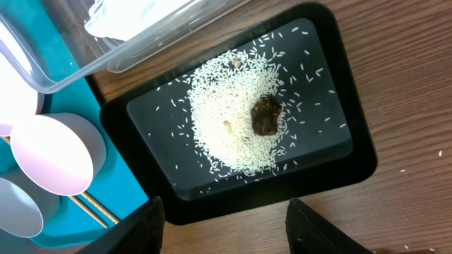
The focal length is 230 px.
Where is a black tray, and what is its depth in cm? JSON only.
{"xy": [333, 154], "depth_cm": 27.3}
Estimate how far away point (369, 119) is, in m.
0.25
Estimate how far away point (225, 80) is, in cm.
26.4
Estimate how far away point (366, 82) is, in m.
0.24
